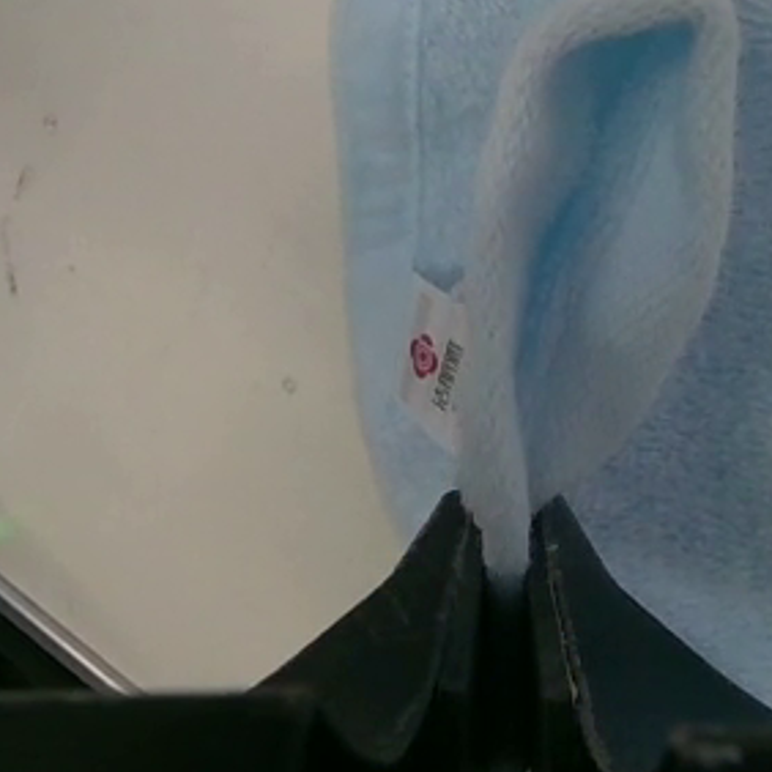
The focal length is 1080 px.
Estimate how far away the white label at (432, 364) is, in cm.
24.4
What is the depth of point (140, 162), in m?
0.268
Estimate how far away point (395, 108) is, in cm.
22.1
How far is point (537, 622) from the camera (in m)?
0.100
